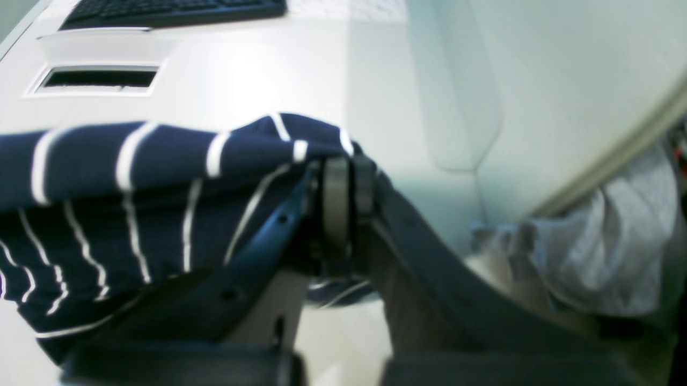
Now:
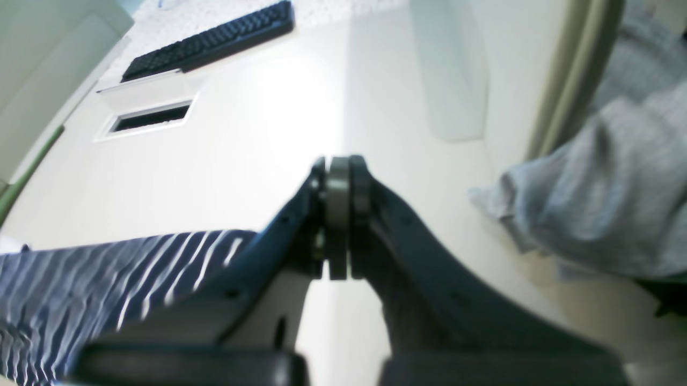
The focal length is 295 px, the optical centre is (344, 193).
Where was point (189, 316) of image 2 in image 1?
on the gripper
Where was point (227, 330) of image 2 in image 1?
on the gripper
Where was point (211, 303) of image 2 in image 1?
on the gripper
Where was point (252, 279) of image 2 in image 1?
on the gripper
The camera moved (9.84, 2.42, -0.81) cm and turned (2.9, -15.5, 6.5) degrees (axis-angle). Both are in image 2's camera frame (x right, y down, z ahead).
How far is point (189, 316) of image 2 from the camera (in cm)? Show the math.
Match in image 1: it moves with the camera, so can't triangulate
Depth ≈ 5.3 cm
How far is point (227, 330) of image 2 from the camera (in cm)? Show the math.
Match in image 1: it moves with the camera, so can't triangulate
Depth ≈ 5.0 cm
